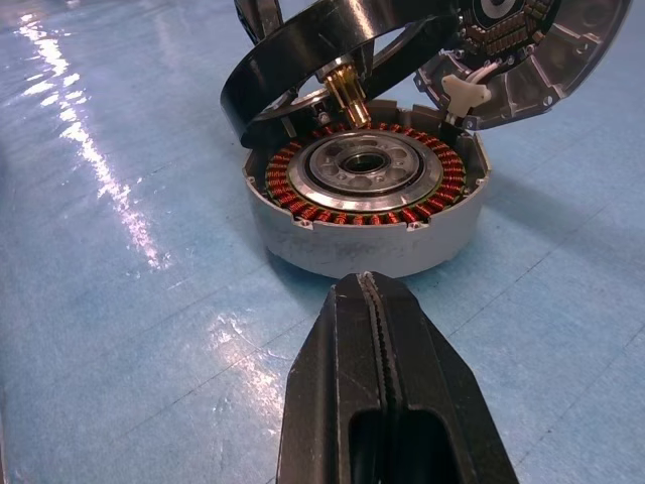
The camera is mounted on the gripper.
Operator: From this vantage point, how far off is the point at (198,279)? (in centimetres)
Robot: about 16.6 cm
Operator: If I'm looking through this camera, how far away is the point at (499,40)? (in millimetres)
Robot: about 151 mm
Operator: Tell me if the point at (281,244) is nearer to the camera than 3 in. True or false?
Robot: false
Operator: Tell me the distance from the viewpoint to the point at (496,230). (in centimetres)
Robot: about 17.2 cm
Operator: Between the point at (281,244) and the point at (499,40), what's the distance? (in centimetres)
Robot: about 11.3 cm
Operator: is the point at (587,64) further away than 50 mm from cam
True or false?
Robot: true
